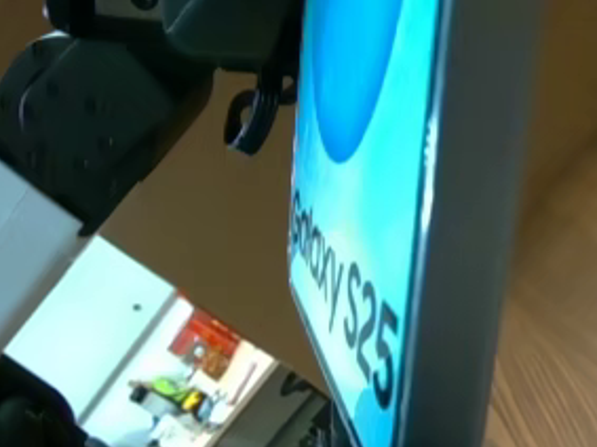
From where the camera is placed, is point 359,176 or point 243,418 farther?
point 243,418

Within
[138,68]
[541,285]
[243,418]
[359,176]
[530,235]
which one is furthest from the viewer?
[243,418]

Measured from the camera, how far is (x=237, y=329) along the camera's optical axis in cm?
100.6

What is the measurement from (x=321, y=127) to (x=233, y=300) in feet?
3.016

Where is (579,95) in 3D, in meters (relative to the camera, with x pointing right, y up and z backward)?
(0.379, 0.172, -0.893)

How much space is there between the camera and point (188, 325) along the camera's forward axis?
2.593 meters

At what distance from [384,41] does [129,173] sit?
22.3 centimetres

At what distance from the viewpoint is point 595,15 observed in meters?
0.869

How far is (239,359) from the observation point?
244.0 centimetres

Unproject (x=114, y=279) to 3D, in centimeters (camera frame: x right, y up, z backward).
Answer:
(-67.6, -20.9, -261.5)

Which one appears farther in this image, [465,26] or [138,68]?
[138,68]

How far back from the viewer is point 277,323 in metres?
0.993

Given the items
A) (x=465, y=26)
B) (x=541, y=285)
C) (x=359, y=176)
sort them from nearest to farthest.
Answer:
(x=465, y=26) → (x=359, y=176) → (x=541, y=285)

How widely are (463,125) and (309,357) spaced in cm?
97.4

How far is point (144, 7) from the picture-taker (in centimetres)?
15.0

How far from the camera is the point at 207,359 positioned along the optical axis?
2537mm

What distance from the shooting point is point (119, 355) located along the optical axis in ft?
8.854

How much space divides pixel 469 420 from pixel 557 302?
2.418 feet

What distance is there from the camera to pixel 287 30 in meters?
0.124

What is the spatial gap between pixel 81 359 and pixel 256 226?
1.968m

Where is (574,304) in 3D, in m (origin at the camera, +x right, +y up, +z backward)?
(0.294, -0.086, -0.702)

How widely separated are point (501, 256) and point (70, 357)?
9.277 feet

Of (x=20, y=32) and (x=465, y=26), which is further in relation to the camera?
(x=20, y=32)
